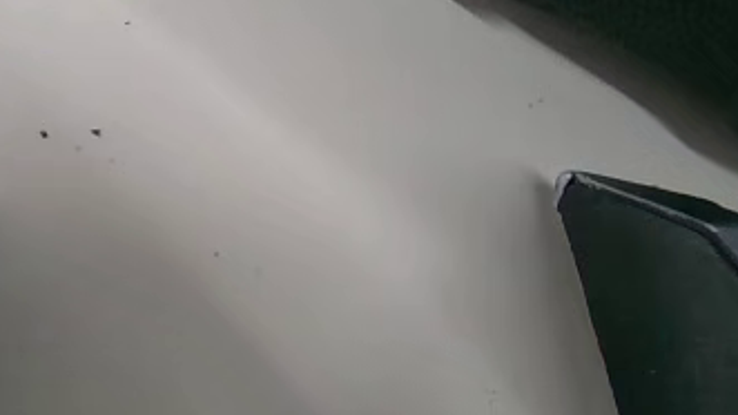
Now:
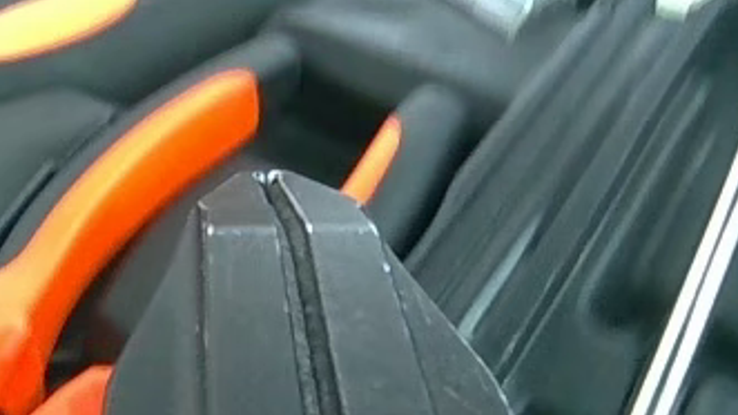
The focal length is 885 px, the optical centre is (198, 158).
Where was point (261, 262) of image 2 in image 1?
moved
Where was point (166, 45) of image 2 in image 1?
out of view
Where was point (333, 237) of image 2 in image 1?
moved
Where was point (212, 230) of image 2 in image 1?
moved
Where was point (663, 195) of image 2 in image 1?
out of view
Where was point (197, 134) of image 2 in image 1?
out of view
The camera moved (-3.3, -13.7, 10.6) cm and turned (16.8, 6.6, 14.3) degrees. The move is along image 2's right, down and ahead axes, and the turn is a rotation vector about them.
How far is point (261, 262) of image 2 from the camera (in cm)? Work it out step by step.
Match in image 1: it moved, so can't triangulate
Depth ≈ 7.3 cm
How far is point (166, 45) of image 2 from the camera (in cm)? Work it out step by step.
Match in image 1: out of view, so can't triangulate
Depth ≈ 18.0 cm
